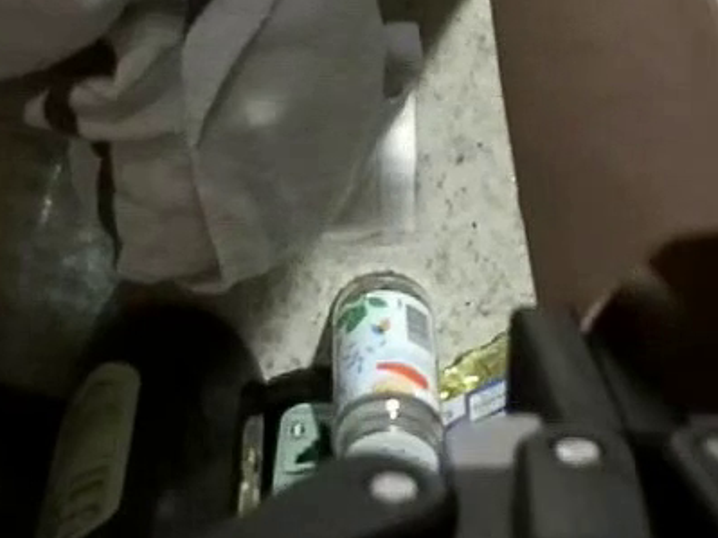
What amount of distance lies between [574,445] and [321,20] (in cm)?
36.2

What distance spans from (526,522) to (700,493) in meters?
0.02

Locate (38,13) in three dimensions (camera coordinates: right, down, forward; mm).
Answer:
(-108, -86, 442)

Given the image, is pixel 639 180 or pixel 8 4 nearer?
pixel 639 180

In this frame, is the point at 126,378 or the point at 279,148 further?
the point at 126,378

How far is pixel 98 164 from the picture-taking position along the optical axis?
1.689 feet

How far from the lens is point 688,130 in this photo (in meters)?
0.18

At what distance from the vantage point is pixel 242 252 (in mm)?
505

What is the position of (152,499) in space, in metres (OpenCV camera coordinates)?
(-0.079, 0.087, 0.501)

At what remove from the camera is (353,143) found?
0.51 m

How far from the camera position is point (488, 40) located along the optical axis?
0.52 meters

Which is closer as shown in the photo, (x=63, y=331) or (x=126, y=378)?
(x=126, y=378)

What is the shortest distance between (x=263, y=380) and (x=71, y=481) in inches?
4.98

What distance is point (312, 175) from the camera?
50.2cm

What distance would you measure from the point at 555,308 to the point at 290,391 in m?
0.44

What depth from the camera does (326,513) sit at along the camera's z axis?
0.12 m

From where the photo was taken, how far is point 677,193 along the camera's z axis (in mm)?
170

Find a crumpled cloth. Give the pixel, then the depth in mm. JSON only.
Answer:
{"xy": [229, 11], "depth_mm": 461}
